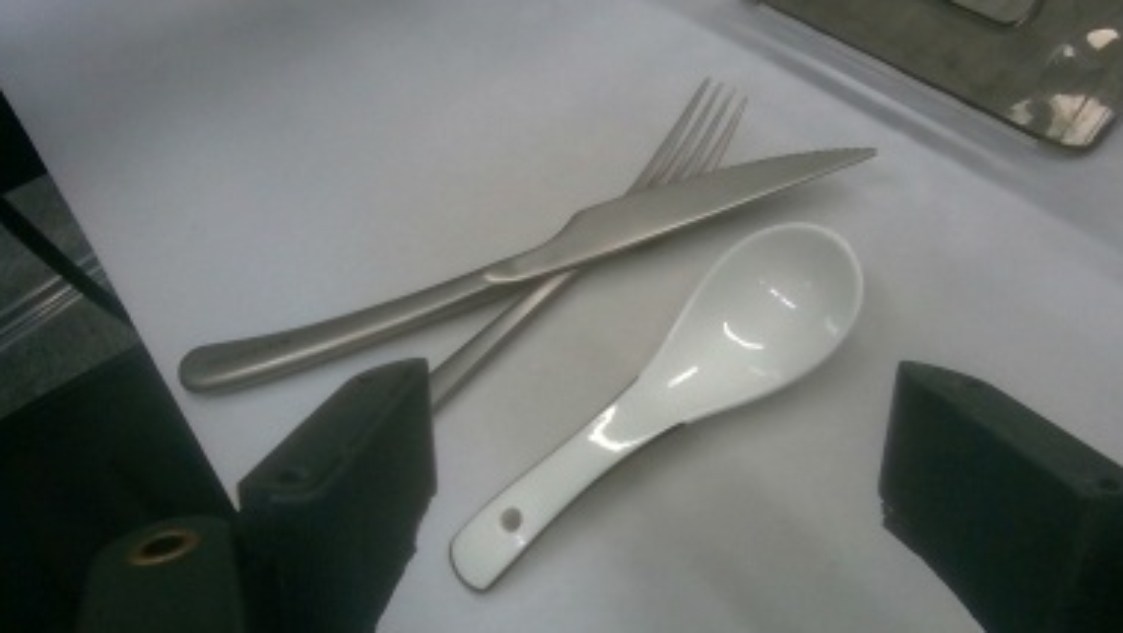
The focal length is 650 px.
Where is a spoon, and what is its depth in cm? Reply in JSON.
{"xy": [766, 315], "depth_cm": 17.8}
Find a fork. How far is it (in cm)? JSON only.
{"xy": [690, 152], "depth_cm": 23.0}
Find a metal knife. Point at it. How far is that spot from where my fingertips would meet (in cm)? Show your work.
Where the fingertips would meet: at (649, 389), depth ≈ 11.2 cm
Metal knife: at (645, 214), depth ≈ 20.6 cm
Ahead = object depth - fingertip depth = 20.6 - 11.2 = 9.4 cm
Right of the fingertips ≈ 0.6 cm
Down from the fingertips ≈ -5.1 cm
Total distance = √(ahead² + right² + down²) = √(9.4² + 0.6² + (-5.1)²) = 10.7 cm
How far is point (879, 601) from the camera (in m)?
0.152
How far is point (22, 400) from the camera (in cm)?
100.9
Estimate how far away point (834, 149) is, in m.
0.204
